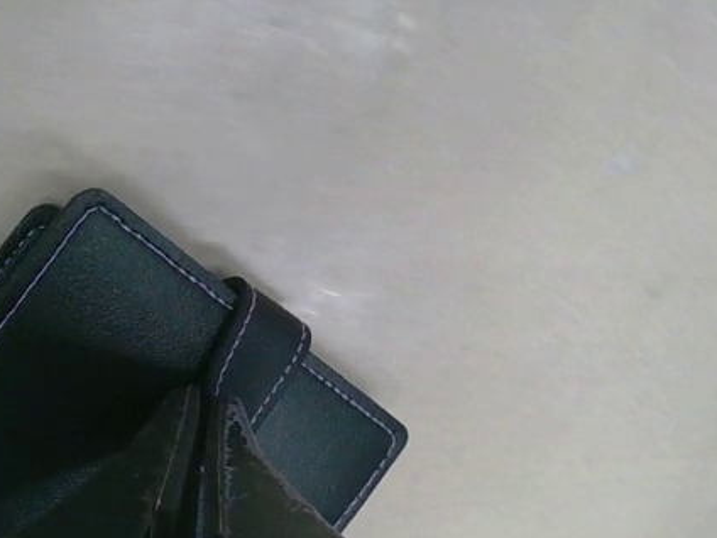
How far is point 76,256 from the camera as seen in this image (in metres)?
0.131

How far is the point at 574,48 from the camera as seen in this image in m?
0.183

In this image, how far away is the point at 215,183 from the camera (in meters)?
0.156

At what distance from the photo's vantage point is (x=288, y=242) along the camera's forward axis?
168 mm

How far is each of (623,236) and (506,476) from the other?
77 millimetres

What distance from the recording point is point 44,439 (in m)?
0.133

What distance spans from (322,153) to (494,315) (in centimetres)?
6.9

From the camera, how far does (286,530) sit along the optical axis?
0.080 meters

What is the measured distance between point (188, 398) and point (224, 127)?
0.058m

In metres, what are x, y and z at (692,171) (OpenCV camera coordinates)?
(0.089, -0.026, 0.214)

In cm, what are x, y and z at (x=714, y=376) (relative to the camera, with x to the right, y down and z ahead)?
(11.1, 3.4, 24.8)

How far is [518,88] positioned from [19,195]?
0.117 m

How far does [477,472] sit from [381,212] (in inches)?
3.56

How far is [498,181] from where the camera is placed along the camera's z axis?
0.187m

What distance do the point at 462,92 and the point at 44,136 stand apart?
0.094 m

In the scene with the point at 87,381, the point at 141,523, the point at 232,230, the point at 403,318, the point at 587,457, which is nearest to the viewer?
the point at 141,523

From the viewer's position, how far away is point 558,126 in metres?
0.189

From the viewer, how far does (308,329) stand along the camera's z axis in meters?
0.162

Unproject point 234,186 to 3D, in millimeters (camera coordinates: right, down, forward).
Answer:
(-28, -18, 158)

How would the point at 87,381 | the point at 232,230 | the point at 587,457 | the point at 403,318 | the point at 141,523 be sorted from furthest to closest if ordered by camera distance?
the point at 587,457 > the point at 403,318 > the point at 232,230 > the point at 87,381 > the point at 141,523

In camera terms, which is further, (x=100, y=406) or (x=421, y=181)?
(x=421, y=181)

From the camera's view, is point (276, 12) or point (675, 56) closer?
point (276, 12)
